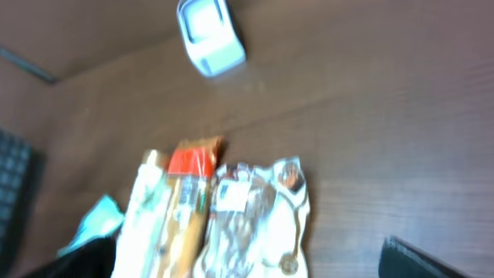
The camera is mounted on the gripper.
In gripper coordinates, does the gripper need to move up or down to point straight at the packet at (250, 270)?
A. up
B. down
B
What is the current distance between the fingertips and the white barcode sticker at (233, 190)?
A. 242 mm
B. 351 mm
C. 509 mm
A
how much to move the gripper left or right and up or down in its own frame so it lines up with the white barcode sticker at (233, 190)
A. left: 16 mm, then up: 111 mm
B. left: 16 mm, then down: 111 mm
B
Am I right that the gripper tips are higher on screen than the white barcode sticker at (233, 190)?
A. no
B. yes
A
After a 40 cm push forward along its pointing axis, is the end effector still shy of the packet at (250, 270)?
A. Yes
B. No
B
